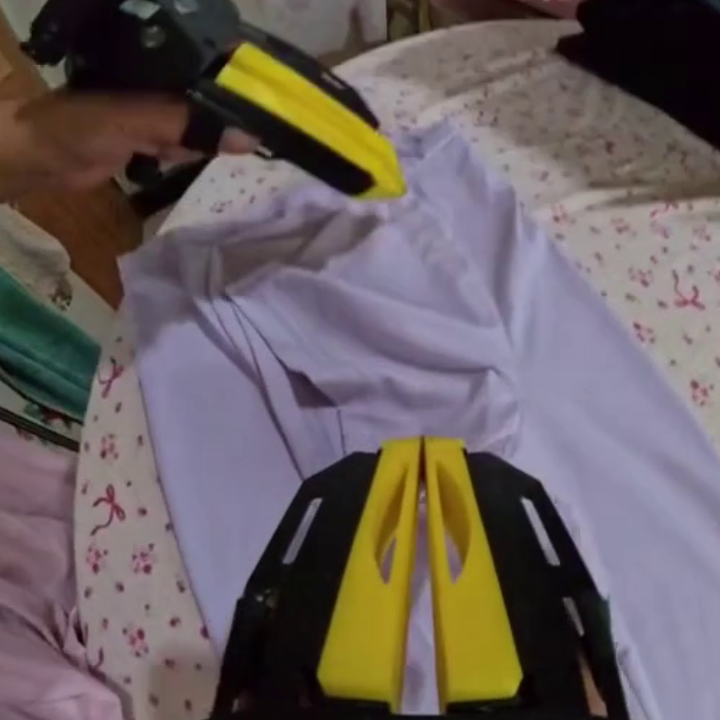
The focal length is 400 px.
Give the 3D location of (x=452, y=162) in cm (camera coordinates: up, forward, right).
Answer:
(20.0, 37.9, 8.5)

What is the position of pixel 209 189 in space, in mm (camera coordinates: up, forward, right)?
(193, 427, -167)

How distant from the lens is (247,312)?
12.78 inches

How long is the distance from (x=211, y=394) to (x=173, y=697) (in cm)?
21.7

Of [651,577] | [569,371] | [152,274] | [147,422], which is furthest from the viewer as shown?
[152,274]

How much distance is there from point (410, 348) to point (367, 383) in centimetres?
3.9

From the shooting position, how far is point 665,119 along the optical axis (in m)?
0.399

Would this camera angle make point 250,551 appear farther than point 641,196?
No

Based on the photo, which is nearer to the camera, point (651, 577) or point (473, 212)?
point (651, 577)

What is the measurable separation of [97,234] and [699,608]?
2.089m

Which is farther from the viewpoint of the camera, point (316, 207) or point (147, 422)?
point (316, 207)

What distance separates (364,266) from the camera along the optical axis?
326 mm

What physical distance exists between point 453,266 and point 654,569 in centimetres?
25.9

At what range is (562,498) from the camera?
212 mm

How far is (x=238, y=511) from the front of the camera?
24.6 centimetres

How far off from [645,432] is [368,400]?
7.44 inches

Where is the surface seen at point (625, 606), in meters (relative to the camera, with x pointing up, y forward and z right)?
(-0.139, 0.171, 0.155)

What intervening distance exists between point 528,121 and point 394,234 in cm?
24.3

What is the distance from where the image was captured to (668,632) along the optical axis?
15.6 centimetres

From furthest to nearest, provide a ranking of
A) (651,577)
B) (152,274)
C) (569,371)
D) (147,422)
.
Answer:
(152,274)
(147,422)
(569,371)
(651,577)

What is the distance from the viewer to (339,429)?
0.855 ft

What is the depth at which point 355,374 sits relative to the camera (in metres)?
0.278

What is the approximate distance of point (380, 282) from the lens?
1.034 ft
